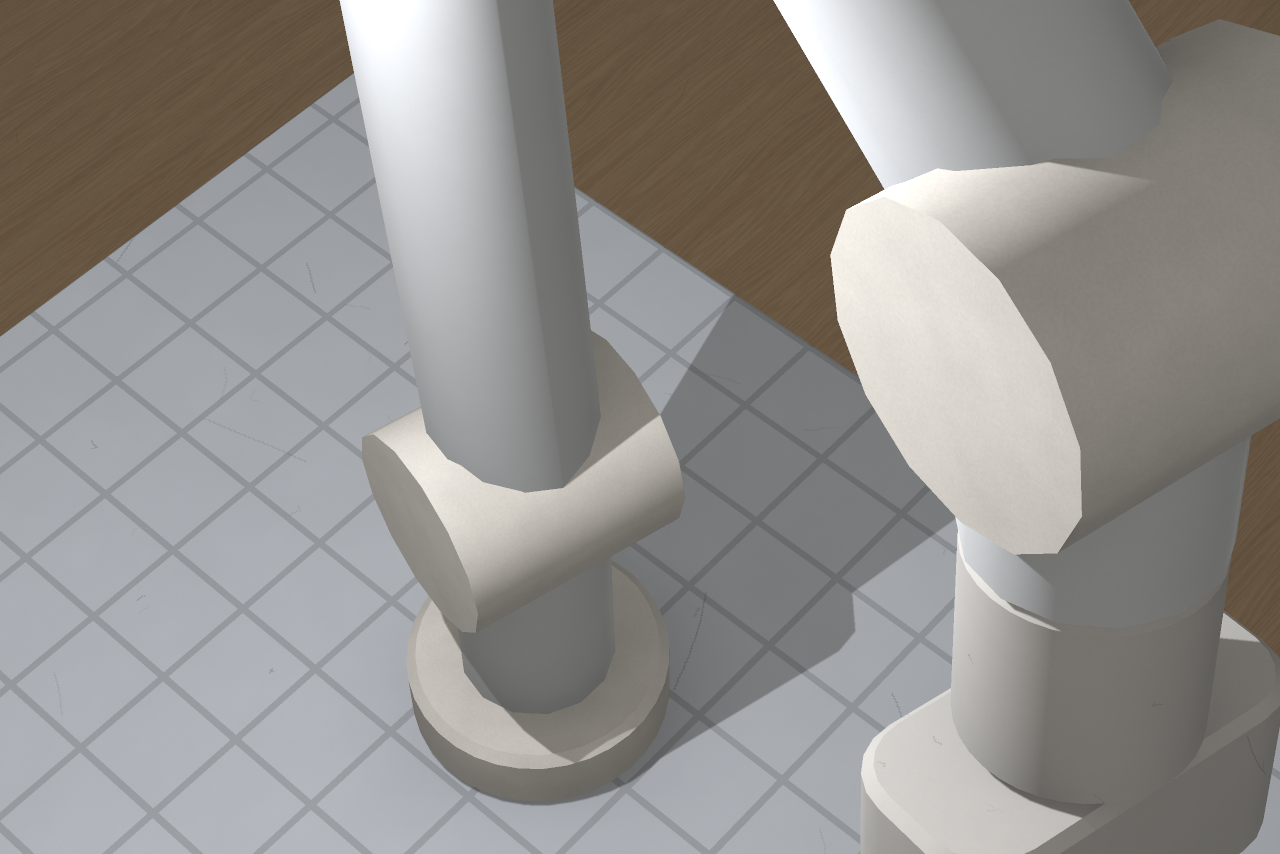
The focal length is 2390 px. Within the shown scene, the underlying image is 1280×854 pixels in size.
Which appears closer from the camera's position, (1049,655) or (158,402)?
(1049,655)

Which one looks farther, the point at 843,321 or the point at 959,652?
the point at 959,652

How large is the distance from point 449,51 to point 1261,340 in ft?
0.952

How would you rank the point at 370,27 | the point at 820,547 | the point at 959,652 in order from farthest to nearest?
the point at 820,547 → the point at 370,27 → the point at 959,652

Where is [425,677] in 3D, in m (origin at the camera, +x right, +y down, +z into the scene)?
(-0.086, 0.100, 0.956)

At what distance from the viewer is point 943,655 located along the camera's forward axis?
100.0cm

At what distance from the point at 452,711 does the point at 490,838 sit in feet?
0.176

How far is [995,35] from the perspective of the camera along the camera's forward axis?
463mm

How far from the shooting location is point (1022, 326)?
1.468 ft

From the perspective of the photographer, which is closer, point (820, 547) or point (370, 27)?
point (370, 27)

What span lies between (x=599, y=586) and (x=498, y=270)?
7.46 inches

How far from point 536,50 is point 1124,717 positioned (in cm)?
27.3

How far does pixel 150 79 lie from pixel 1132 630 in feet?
5.984

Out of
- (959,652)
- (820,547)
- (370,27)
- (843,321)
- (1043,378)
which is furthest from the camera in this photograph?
(820,547)

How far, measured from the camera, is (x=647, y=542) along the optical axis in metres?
1.035

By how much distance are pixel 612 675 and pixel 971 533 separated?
441 millimetres

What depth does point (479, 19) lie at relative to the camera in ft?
2.208

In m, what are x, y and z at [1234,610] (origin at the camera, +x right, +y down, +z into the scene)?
(0.463, 0.143, 1.859)

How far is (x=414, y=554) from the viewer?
87.5 cm

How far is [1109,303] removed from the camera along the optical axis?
0.451 meters

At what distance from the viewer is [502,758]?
36.85 inches

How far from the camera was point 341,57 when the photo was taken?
2232 mm

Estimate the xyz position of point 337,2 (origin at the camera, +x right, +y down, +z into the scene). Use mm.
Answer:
(-288, -404, 2276)
